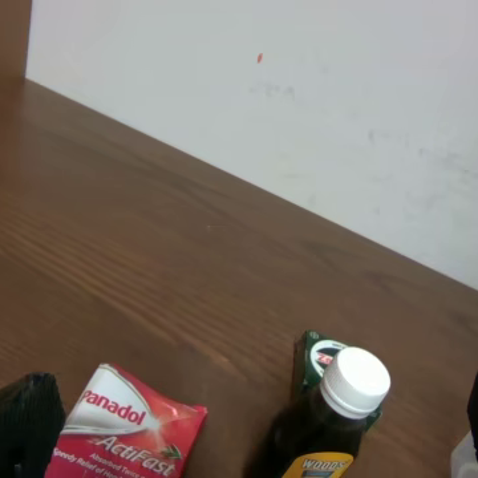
Q: Estimate how far the white cap at (356, 380) sits to the left or right of the gripper tips. Answer in inches. No need to be exact.
A: 2 in to the right
Q: Estimate how far the small dark bottle at (310, 446) sits to the left or right of the gripper tips. Answer in inches. No need to be exact.
A: 1 in to the right
Q: From the hand camera, give the small dark bottle at (310, 446)'s vertical offset from the gripper centerline. Answer in inches. No need to be exact.
A: 5 in down
Q: What forward advance puts the fingertips level with the white cap at (356, 380)? Answer in inches. No need to be exact.
A: Approx. 3 in
